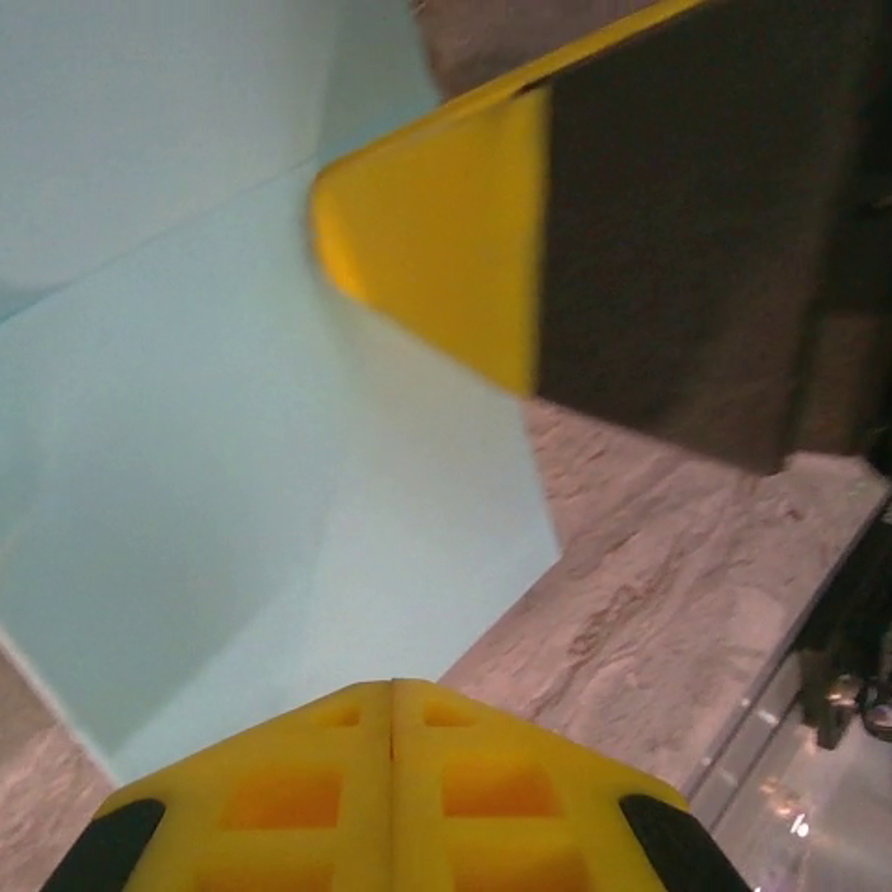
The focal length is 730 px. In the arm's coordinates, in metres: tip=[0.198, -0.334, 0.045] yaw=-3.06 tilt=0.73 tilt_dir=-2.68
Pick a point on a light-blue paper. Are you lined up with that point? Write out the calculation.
Light-blue paper: pixel (220, 500)
Going straight down, the gripper lands at: (258, 636)
Offset right in the picture ≈ -0.006 m
Offset up in the picture ≈ 0.024 m
Picture right, in the arm's axes = (cos(yaw), sin(yaw)) = (cos(-3.06), sin(-3.06)) = (-0.997, -0.082)
Picture up, in the arm's axes = (-sin(yaw), cos(yaw)) = (0.082, -0.997)
Move = offset right × picture right + offset up × picture up = -0.006 × (-0.997, -0.082) + 0.024 × (0.082, -0.997) = (0.008, -0.023) m
Target = tip + move = (0.198, -0.334) + (0.008, -0.023) = (0.206, -0.357) m
Distance to move = √(0.008² + (-0.023)²) = 0.024 m
Lined up (within 0.02 m)? 0.024 ≥ 0.02, so no
